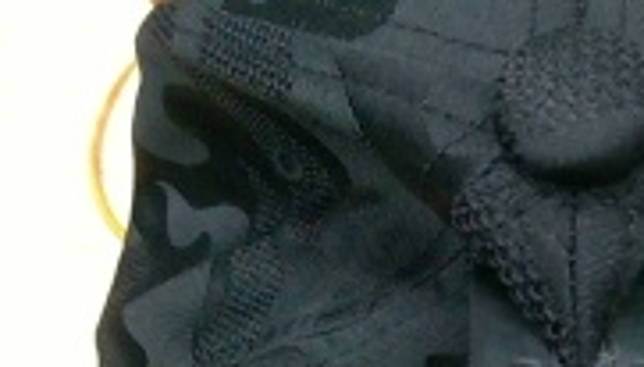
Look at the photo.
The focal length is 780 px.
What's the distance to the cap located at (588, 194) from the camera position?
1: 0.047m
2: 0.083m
2: 0.083m
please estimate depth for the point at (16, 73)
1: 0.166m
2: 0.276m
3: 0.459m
3: 0.459m
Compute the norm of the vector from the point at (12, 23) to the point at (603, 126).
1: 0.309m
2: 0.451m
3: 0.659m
2: 0.451m
